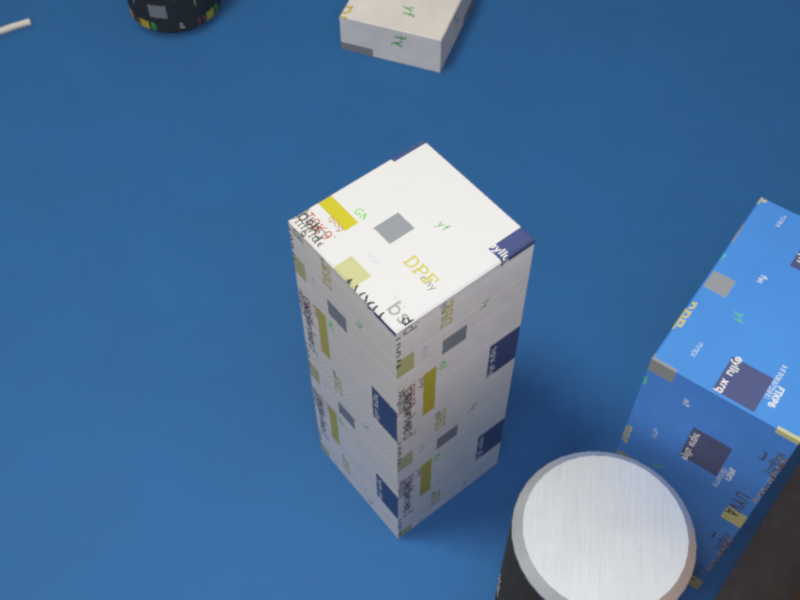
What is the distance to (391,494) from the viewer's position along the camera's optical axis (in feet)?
1.598

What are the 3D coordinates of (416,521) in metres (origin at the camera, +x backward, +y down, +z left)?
(-0.523, 0.113, -0.008)

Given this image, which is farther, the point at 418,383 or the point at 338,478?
the point at 338,478

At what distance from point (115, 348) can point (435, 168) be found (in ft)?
0.875

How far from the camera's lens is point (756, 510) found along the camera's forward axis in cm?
53.2

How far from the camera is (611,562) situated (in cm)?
40.3

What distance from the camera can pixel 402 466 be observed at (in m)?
0.457

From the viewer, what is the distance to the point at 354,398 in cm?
45.1

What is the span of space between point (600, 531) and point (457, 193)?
0.481 ft

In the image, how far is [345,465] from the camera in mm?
530

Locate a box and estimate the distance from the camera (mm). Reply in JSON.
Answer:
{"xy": [410, 330], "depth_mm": 371}

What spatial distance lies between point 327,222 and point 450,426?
0.123 metres

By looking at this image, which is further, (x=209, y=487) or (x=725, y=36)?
(x=725, y=36)

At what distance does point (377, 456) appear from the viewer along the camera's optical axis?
0.471m

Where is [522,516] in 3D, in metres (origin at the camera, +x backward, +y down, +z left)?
(-0.414, 0.088, -0.050)

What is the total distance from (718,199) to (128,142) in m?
0.387

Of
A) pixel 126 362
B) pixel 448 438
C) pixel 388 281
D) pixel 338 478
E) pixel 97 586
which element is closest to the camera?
pixel 388 281

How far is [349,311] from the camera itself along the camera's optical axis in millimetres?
393
